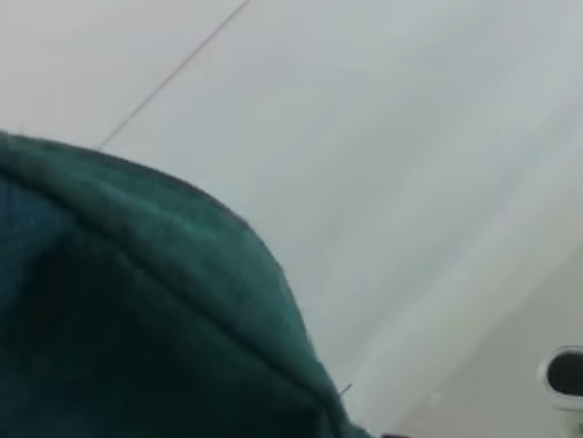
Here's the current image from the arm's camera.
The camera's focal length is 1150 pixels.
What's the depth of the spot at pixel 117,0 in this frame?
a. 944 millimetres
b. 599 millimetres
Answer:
b
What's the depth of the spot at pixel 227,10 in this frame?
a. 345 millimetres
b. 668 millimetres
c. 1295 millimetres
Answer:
b
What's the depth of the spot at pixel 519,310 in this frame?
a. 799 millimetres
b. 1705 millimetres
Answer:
b
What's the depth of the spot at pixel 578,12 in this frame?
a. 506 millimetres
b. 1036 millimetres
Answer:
b
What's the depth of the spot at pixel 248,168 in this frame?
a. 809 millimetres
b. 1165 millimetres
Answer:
a
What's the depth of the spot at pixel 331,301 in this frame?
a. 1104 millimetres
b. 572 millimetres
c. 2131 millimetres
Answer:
a
